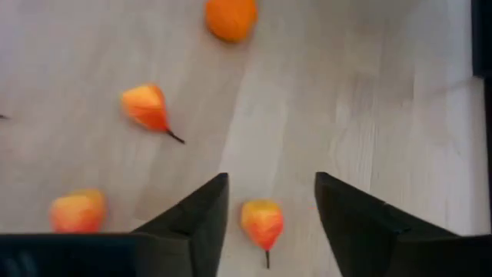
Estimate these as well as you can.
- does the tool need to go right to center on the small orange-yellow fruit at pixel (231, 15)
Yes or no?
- No
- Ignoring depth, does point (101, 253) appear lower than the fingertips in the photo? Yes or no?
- Yes
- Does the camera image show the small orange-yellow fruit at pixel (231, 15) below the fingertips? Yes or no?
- No
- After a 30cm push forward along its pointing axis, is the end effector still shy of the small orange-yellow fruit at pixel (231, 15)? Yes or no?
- No
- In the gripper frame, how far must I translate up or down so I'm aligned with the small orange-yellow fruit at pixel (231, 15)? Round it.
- 8cm up
